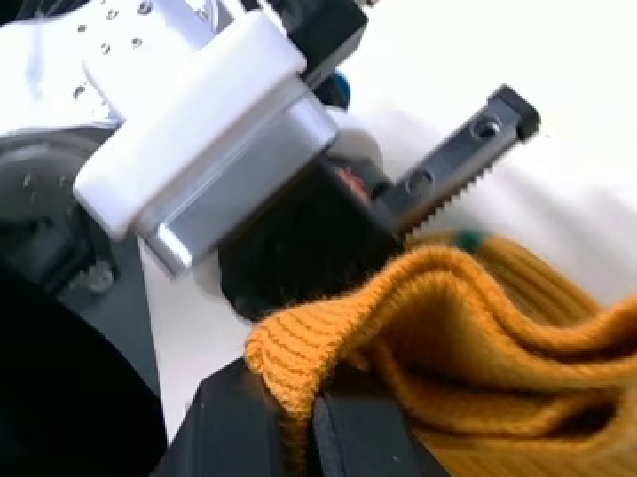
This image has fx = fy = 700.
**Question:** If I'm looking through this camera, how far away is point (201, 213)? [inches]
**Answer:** 5.0 inches

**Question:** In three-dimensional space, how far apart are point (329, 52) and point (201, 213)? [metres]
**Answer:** 0.041 metres

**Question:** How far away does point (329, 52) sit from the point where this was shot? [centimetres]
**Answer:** 13.9 centimetres

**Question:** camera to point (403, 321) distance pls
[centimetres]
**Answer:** 9.5 centimetres

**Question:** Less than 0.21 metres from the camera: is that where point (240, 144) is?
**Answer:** Yes

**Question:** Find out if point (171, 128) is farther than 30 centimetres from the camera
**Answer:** No

